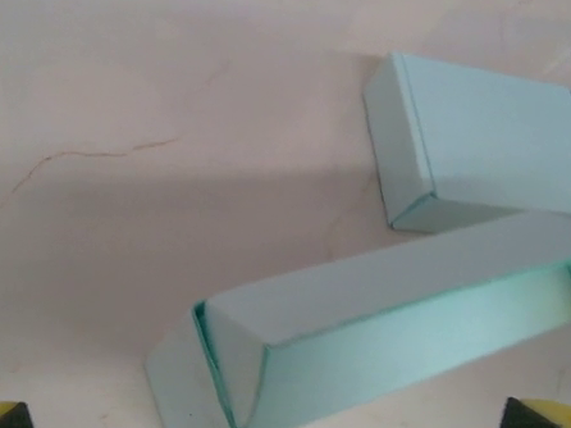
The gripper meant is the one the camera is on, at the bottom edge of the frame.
- Check the distance from my fingertips to the paper box seen at column 476, row 146.
- It's 25.7 centimeters.
